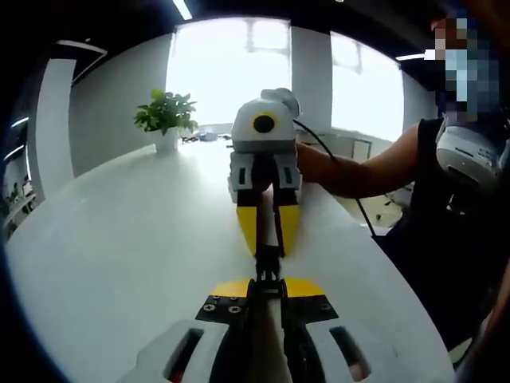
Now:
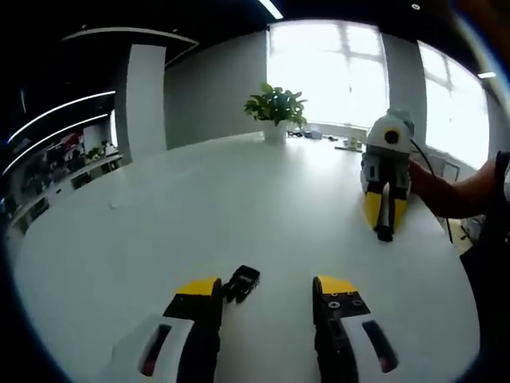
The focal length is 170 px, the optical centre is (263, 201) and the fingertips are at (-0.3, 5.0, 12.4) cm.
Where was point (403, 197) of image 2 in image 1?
[291, 201]
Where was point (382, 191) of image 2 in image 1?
[260, 200]
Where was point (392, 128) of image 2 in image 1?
[263, 113]
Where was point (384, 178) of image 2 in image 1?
[260, 181]
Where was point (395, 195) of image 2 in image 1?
[280, 201]
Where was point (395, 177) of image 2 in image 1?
[277, 175]
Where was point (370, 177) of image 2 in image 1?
[240, 184]
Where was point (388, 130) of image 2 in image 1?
[257, 116]
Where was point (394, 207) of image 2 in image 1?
[279, 219]
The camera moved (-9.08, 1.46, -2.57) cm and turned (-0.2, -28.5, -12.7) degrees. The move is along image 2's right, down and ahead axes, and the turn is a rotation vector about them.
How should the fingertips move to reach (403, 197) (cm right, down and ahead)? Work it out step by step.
In image 1: (291, 201)
Lens distortion: too large to triangulate
Depth ~ 17.3 cm
Right of the camera ~ 19.2 cm
Down from the camera ~ -0.5 cm
Offset = (right, down, depth) - fingertips = (19.2, -0.5, 17.3) - (-0.3, 5.0, 12.4) = (19.5, -5.5, 4.9) cm
Between the fingers? no
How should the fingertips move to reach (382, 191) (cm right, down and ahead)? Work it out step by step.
In image 1: (260, 200)
Lens distortion: too large to triangulate
Depth ~ 19.3 cm
Right of the camera ~ 16.5 cm
Down from the camera ~ -1.3 cm
Offset = (right, down, depth) - fingertips = (16.5, -1.3, 19.3) - (-0.3, 5.0, 12.4) = (16.8, -6.3, 6.9) cm
Between the fingers? no
